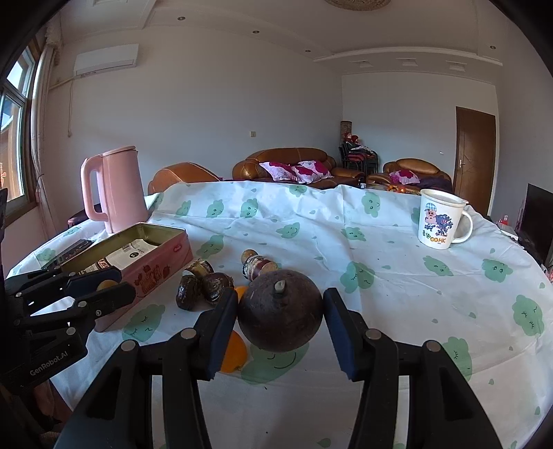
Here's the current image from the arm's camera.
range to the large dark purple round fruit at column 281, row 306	10.0 cm
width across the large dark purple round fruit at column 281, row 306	4.4 cm
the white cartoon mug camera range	28.6 cm
